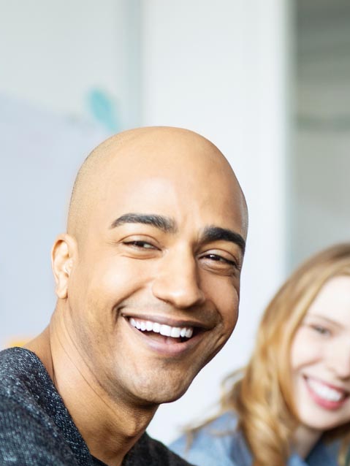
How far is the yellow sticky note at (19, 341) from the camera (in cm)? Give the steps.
Endpoints: (7, 341), (31, 340)
Actual span ≈ 7.7 cm
Span in pixels = √((31 − 7)² + (341 − 340)²) = 24 px
Focal length ≈ 900 px
Depth = focal length × actual span / span in pixels = 900 × 7.7 / 24 = 288.8 cm
